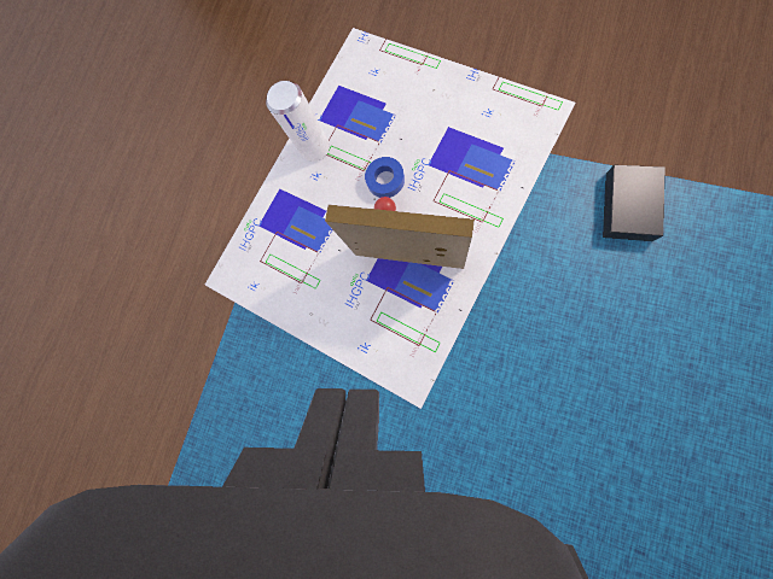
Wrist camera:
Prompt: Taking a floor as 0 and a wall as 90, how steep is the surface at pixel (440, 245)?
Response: 89 degrees

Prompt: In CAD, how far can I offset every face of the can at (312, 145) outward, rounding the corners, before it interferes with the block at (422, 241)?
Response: 0.164 meters

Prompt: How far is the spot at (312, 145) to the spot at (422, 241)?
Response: 0.269 meters

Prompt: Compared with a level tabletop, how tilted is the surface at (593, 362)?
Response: 0 degrees

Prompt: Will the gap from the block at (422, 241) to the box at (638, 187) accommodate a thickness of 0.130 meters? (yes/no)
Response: yes

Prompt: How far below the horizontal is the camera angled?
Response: 77 degrees

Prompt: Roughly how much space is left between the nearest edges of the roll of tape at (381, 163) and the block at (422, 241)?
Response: 0.080 meters

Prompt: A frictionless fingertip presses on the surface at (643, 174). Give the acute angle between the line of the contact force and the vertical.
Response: 0 degrees

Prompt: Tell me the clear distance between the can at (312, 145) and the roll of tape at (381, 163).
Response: 0.083 meters

